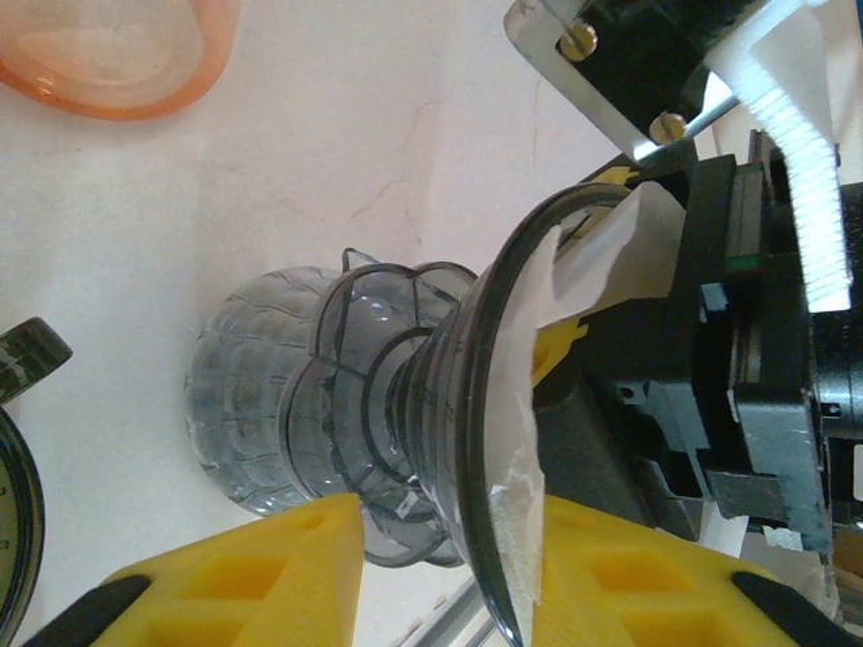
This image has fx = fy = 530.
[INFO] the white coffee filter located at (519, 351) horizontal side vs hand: right
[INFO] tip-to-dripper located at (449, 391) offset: 1 millimetre right, 21 millimetres up, 10 millimetres forward
